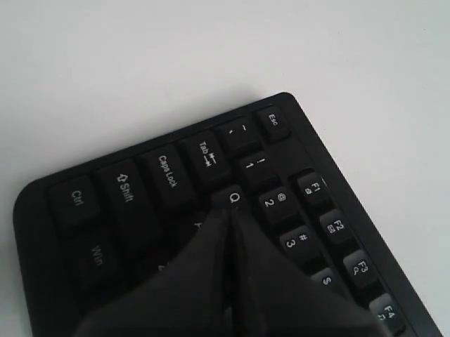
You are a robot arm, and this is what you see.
From the end effector fingertips to the keyboard seen at (102, 225) it is 5.6 centimeters.
